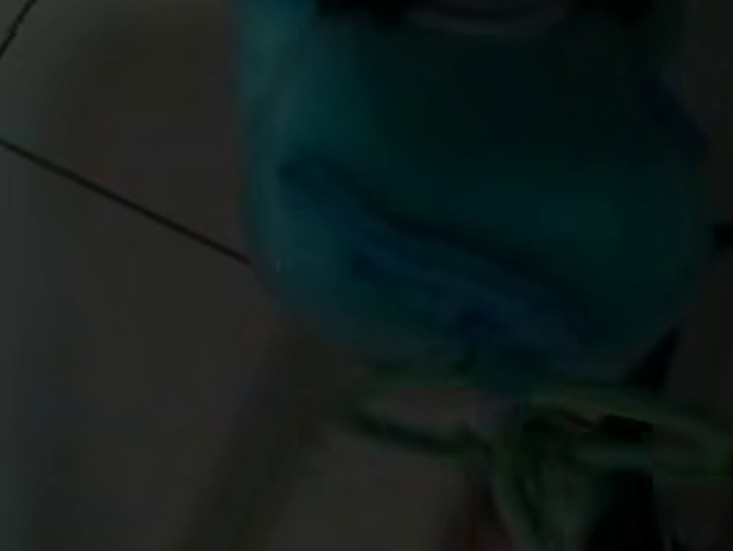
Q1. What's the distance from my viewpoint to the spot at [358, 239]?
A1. ~9.6 centimeters

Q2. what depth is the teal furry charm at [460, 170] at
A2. ~9.2 centimeters

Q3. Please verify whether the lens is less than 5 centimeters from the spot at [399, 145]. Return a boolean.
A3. false

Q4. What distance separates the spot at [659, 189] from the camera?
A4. ~9.6 centimeters

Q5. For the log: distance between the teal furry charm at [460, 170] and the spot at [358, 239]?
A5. ~1.1 centimeters

